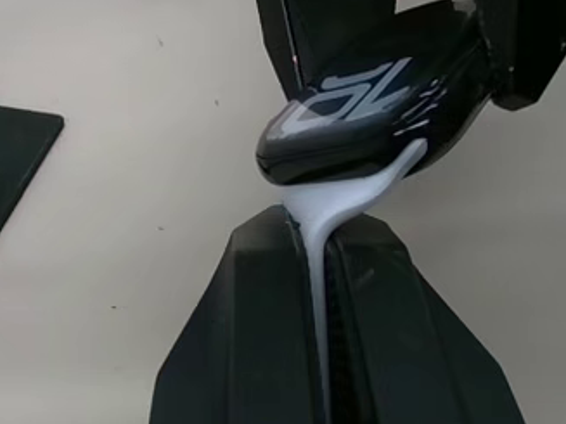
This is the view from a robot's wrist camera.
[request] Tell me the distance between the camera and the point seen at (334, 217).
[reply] Approximately 8.7cm
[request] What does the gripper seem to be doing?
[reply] Gripping or handling a glossy black object
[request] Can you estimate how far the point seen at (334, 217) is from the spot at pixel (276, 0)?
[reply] Approximately 5.2cm
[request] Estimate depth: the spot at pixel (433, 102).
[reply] Approximately 8.9cm
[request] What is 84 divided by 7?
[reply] 12
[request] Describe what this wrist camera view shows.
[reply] Dark gripper fingers reach in from the bottom of the view, next to a glossy black, rounded object with pale lettering or markings on it. A smooth white piece sits along the object's lower edge and runs down between the fingers. The background is a plain pale surface with a few small dark specks, and part of a flat dark item shows at the left edge.
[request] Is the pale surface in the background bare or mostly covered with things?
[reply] Mostly bare, with a few small specks
